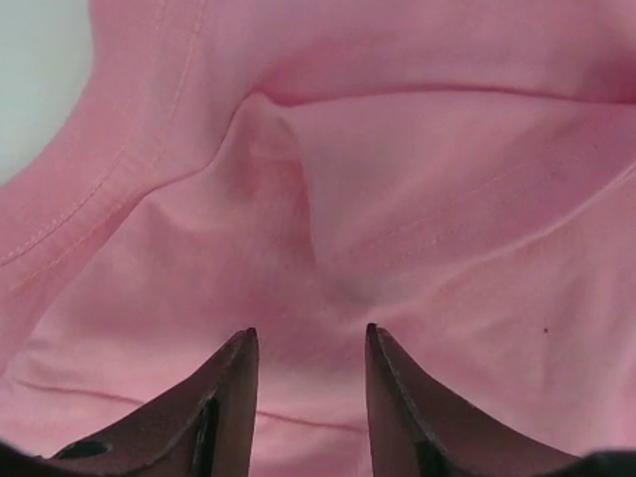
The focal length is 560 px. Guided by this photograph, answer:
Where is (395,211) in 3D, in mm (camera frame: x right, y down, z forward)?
(22, -7, 158)

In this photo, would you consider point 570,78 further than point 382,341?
Yes

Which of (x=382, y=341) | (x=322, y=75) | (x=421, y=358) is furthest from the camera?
(x=421, y=358)

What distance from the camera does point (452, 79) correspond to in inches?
6.02

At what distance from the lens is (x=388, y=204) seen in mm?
157

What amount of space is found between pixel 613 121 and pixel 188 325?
0.434 ft

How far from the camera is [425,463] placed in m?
0.07

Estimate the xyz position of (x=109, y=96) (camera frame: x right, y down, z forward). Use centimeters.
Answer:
(-5.5, -3.7, 15.0)

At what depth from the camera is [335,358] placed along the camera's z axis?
0.17 m

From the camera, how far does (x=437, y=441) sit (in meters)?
0.07

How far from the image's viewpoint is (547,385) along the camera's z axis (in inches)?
7.11

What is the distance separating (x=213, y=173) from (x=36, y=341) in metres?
0.07

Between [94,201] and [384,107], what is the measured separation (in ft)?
0.28

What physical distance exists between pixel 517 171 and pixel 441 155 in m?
0.02

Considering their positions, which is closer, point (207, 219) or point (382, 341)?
point (382, 341)

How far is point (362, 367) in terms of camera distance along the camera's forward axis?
175 millimetres

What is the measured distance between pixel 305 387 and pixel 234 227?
0.06 meters

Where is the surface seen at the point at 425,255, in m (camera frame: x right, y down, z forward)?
(0.030, 0.005, 0.160)

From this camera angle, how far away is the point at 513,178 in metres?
0.16

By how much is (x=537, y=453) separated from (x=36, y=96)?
0.475 feet

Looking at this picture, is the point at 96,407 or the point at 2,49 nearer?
the point at 2,49

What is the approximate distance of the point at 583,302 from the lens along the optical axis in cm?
17.3

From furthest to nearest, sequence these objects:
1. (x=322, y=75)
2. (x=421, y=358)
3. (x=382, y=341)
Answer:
1. (x=421, y=358)
2. (x=322, y=75)
3. (x=382, y=341)
